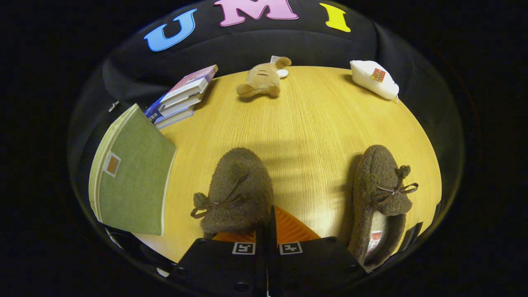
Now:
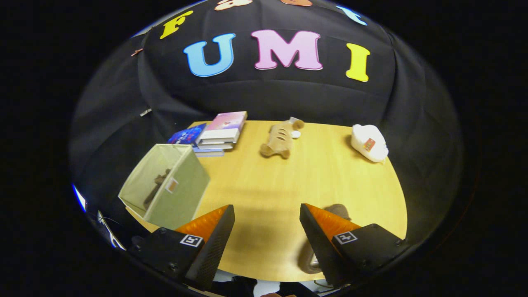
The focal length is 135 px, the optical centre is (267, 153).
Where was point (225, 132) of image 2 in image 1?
[189, 85]
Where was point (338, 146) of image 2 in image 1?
[340, 83]
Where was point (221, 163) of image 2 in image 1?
[189, 124]
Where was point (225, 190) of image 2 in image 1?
[196, 157]
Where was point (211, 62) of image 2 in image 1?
[172, 35]
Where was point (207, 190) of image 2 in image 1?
[174, 163]
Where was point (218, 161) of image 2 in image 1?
[186, 124]
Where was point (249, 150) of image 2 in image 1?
[224, 99]
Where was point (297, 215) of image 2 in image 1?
[317, 173]
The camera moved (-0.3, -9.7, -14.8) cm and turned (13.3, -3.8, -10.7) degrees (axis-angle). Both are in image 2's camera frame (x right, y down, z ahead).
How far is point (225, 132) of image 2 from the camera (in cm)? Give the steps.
In image 1: (189, 85)
Lens distortion: too large to triangulate
Estimated depth ≈ 51.6 cm
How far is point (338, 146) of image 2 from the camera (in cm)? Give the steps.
In image 1: (340, 83)
Lens distortion: too large to triangulate
Estimated depth ≈ 52.0 cm
